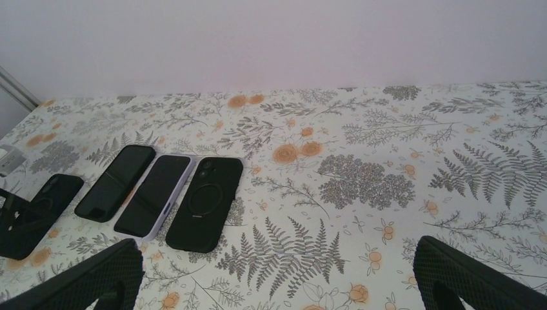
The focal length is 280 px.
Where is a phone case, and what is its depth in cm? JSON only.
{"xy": [99, 214], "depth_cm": 43.0}
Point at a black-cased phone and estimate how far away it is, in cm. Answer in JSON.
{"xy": [194, 232], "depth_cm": 37.3}
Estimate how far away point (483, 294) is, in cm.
6.4
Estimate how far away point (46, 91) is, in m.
0.738
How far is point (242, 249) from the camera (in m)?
0.352
